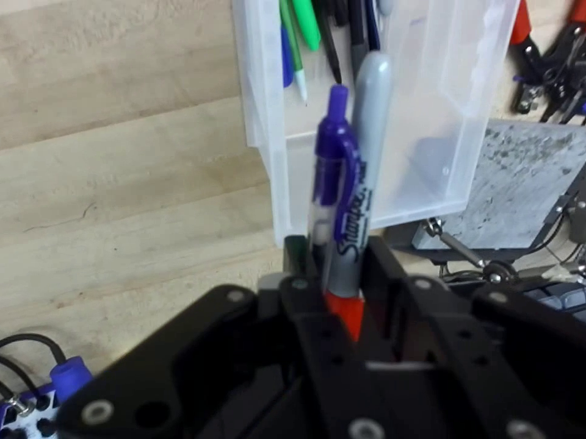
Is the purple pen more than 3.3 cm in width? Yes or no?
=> No.
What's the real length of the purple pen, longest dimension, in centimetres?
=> 5.3
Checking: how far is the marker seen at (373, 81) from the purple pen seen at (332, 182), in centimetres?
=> 3.3
